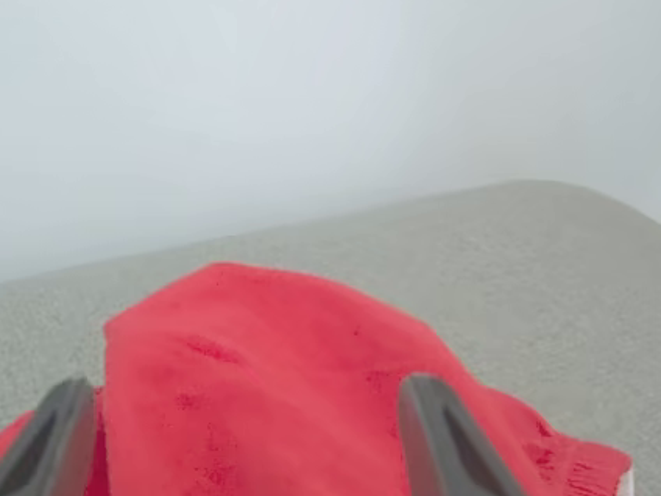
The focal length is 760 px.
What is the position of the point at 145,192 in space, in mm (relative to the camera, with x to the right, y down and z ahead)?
(-145, -43, 599)

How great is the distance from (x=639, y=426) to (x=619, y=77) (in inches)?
22.53

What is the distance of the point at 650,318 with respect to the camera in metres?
0.48

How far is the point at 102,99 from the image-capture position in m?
0.54

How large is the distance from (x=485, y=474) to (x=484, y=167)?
74.8 centimetres

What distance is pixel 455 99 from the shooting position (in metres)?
0.74

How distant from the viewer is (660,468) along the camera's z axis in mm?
358

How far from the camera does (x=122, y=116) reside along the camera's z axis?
1.830ft

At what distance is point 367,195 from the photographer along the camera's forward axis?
739 millimetres

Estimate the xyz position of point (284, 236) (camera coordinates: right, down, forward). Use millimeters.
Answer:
(-31, -7, 512)

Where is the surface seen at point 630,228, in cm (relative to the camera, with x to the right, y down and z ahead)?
(22.2, -1.2, 60.2)

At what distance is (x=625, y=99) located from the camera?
89.5cm

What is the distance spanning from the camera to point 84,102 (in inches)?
21.12

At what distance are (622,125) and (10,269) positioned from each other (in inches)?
26.92

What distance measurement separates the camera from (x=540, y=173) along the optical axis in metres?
0.87

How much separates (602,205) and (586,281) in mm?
154

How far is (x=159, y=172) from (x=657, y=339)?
1.205 feet

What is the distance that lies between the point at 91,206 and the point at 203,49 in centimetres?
14.2
